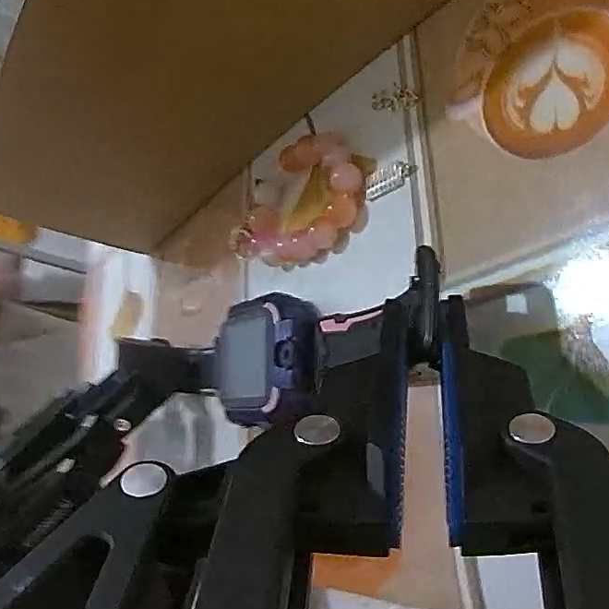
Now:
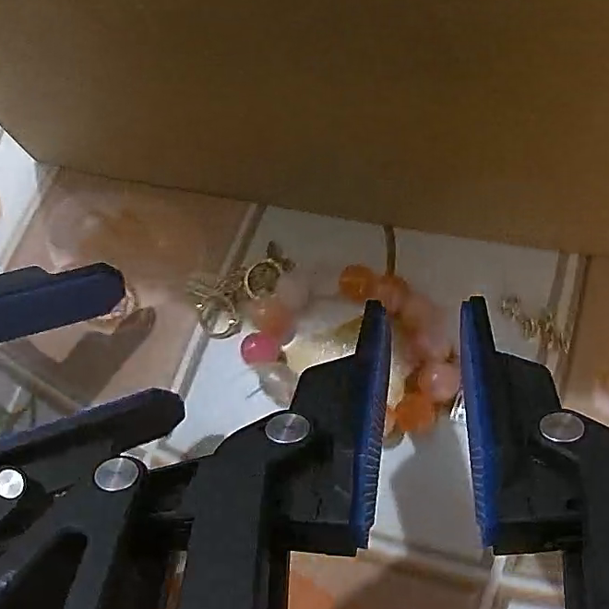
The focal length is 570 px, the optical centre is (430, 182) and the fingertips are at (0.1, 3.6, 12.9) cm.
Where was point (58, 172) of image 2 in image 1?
[158, 248]
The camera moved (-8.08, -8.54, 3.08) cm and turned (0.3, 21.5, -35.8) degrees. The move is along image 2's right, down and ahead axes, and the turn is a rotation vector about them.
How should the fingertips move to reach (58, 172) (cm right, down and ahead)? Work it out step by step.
In image 1: (158, 248)
Lens distortion: too large to triangulate
Depth ≈ 16.4 cm
Right of the camera ≈ -12.7 cm
Down from the camera ≈ -0.3 cm
From the fingertips = (right, down, depth) - fingertips = (-12.7, -0.3, 16.4) - (0.1, 3.6, 12.9) = (-12.8, -3.9, 3.5) cm
Would the fingertips close on that exact spot? no
